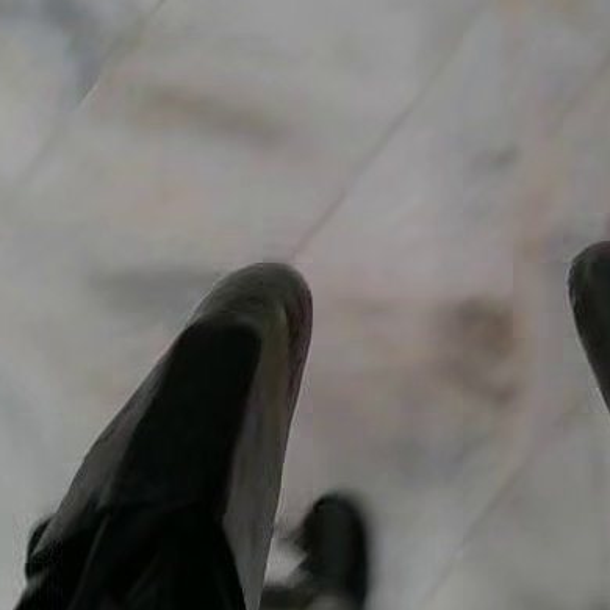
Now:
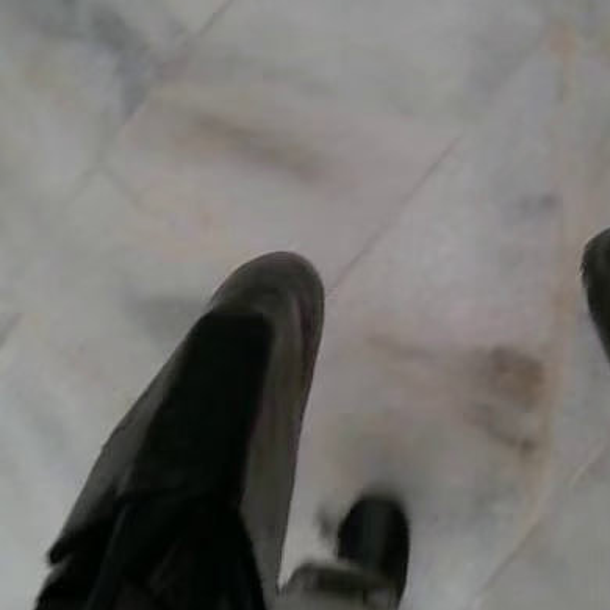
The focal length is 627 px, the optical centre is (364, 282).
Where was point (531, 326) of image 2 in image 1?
[497, 277]
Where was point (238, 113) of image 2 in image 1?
[195, 84]
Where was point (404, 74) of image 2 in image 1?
[359, 38]
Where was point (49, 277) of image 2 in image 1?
[8, 258]
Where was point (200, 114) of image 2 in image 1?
[157, 88]
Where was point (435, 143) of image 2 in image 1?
[393, 104]
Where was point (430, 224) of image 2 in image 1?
[393, 183]
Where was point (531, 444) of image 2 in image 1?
[505, 395]
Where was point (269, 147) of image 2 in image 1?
[228, 116]
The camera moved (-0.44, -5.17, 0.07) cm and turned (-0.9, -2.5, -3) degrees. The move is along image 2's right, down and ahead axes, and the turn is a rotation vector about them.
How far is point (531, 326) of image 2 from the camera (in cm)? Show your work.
In image 1: (497, 277)
Lens distortion: small
Corrected for the turn = (497, 277) rotated by (0.9, 2.5, 3) degrees = (526, 275)
Disparity in y = 275 - 326 = -51 px
Pixels from centre = 275 - 282 = -7 px
Depth = (focal length * move down - pixels from centre * move ahead) / disparity = (627 * (-5.17) - (-7) * 0.07) / (-51) = (-3241.59 - (-0.49)) / (-51) = -3241.1 / (-51) = 63.6 cm
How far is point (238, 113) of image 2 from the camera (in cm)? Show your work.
In image 1: (195, 84)
Lens distortion: small
Corrected for the turn = (195, 84) rotated by (0.9, 2.5, 3) degrees = (234, 67)
Disparity in y = 67 - 113 = -46 px
Pixels from centre = 67 - 282 = -215 px
Depth = (focal length * move down - pixels from centre * move ahead) / disparity = (627 * (-5.17) - (-215) * 0.07) / (-46) = (-3241.59 - (-15.05)) / (-46) = -3226.54 / (-46) = 70.1 cm
